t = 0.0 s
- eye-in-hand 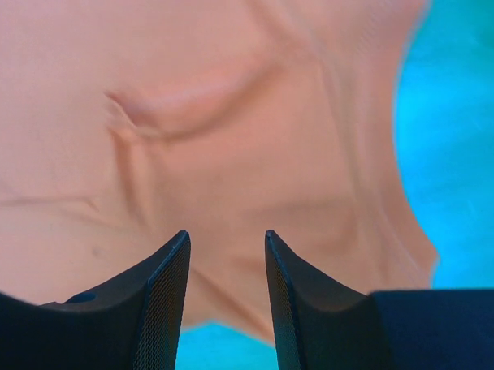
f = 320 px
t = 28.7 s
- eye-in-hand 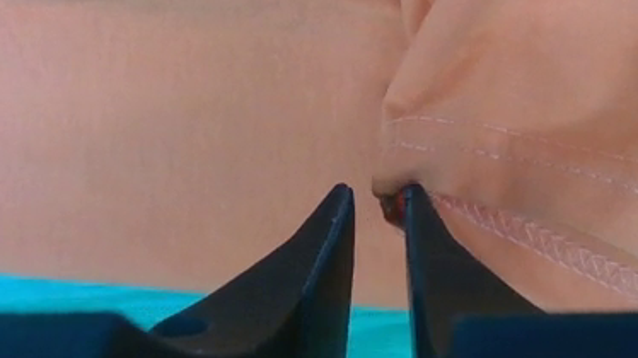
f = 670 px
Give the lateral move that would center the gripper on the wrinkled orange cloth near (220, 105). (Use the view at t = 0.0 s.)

6 millimetres left

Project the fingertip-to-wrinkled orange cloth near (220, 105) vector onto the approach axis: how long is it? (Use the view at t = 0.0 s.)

110 millimetres

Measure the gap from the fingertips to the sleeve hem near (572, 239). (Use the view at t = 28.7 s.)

55 millimetres

